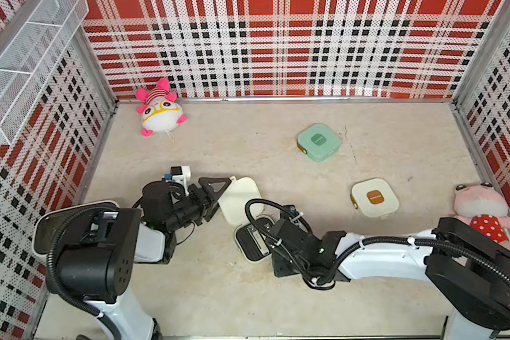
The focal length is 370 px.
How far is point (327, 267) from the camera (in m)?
0.619
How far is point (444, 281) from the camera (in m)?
0.450
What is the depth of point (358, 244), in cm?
58.6
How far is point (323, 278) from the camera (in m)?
0.622
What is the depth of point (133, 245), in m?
0.536
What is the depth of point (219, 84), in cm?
125.0
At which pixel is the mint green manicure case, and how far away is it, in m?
(319, 142), 1.091 m
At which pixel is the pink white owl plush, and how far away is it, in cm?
(160, 111), 110.3 cm
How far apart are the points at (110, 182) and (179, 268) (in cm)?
34.1
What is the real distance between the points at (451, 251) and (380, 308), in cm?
38.2
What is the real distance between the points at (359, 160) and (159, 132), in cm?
60.5
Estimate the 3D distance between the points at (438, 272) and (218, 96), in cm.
97.1
